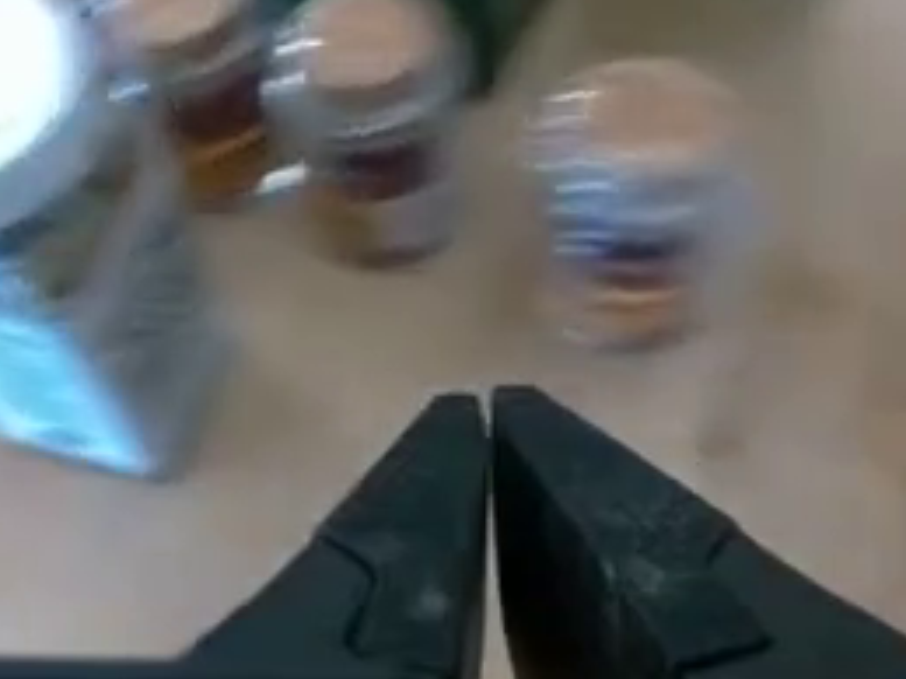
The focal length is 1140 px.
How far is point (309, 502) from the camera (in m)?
0.241
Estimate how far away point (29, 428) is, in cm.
23.4
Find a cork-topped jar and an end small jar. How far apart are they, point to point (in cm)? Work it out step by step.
Cork-topped jar: pixel (372, 64), depth ~ 22.8 cm
End small jar: pixel (634, 159), depth ~ 20.9 cm
Offset in the image plane ~ 5.2 cm
Depth offset = 22.8 - 20.9 = 1.9 cm
Total distance = sqrt(offset in the image plane**2 + depth offset**2) = sqrt(5.2**2 + 1.9**2) = 5.5 cm
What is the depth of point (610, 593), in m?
0.067
